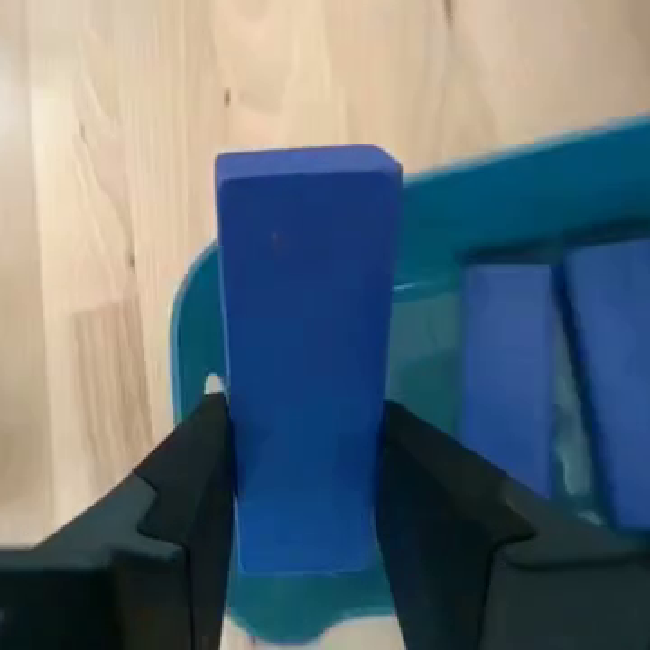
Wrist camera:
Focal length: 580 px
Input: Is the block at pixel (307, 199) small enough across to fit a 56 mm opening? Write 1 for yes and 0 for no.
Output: 1
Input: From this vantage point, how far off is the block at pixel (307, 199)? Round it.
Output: Roughly 7 cm from the viewpoint.
